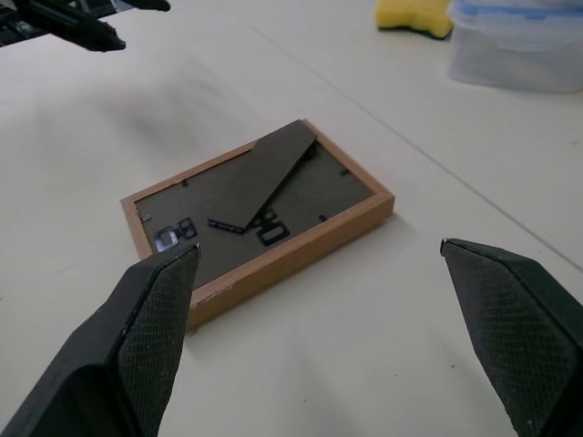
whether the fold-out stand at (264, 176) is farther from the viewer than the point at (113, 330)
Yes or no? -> Yes.
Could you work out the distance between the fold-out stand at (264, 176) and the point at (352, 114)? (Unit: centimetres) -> 13.9
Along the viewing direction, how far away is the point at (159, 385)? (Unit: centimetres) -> 7.1
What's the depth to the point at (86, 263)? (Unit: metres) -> 0.264
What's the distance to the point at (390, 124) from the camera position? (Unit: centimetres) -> 33.9
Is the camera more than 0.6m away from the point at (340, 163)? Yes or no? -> No.
